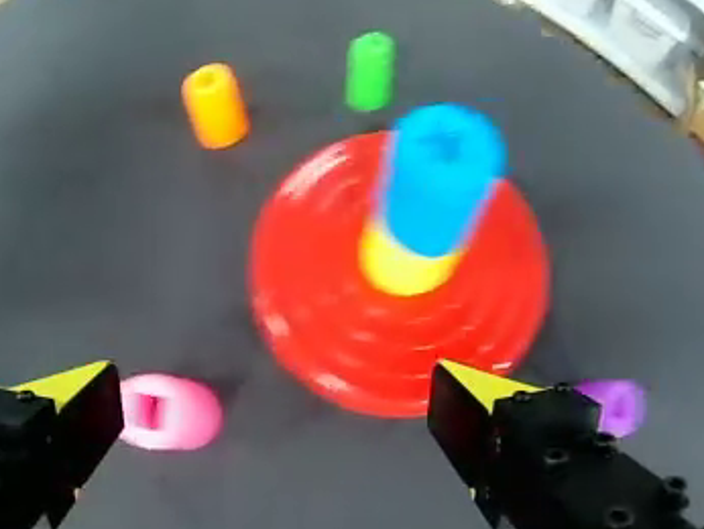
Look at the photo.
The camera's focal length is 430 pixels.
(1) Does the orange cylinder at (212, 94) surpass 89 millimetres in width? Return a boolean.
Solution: false
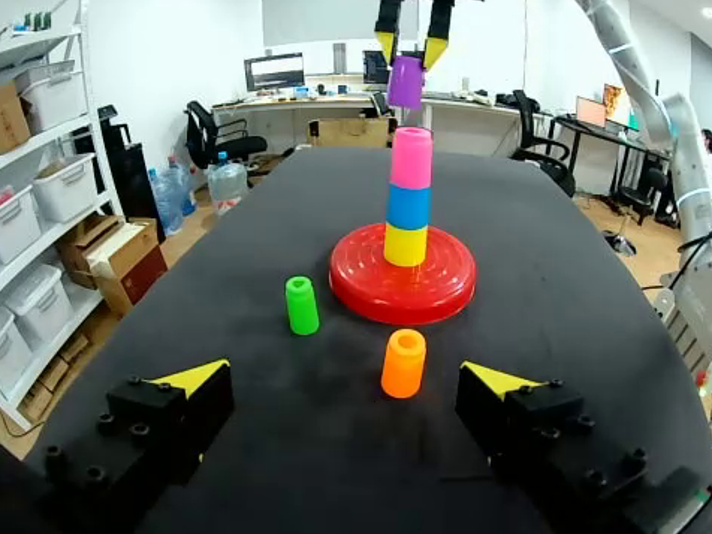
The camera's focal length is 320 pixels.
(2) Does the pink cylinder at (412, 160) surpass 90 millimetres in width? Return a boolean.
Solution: false
